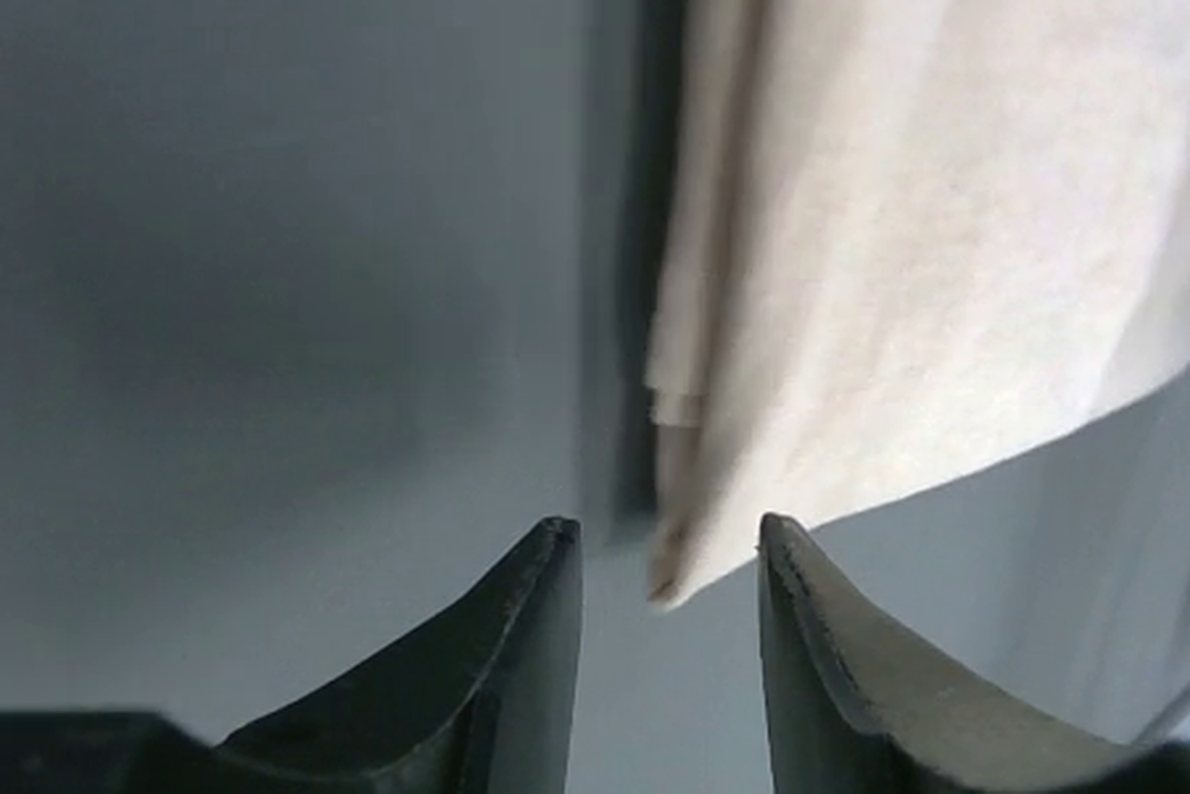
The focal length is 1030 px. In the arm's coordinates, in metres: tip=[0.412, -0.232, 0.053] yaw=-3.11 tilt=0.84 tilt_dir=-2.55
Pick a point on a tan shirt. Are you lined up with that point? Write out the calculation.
Tan shirt: at (993, 146)
Spot straight below the gripper: (526, 455)
Gap right in the picture ≈ 0.081 m
Gap up in the picture ≈ 0.043 m
Picture right, in the arm's axes = (cos(yaw), sin(yaw)) = (cos(-3.11), sin(-3.11)) = (-1.000, -0.032)
Picture up, in the arm's axes = (-sin(yaw), cos(yaw)) = (0.032, -1.000)
Move = gap right * picture right + gap up * picture up = 0.081 * (-1.000, -0.032) + 0.043 * (0.032, -1.000) = (-0.080, -0.046) m
New position = tip + move = (0.412, -0.232) + (-0.080, -0.046) = (0.332, -0.278) m
Distance to move = sqrt((-0.080)^2 + (-0.046)^2) = 0.092 m
Lined up (within 0.02 m)? 0.092 >= 0.02, so no
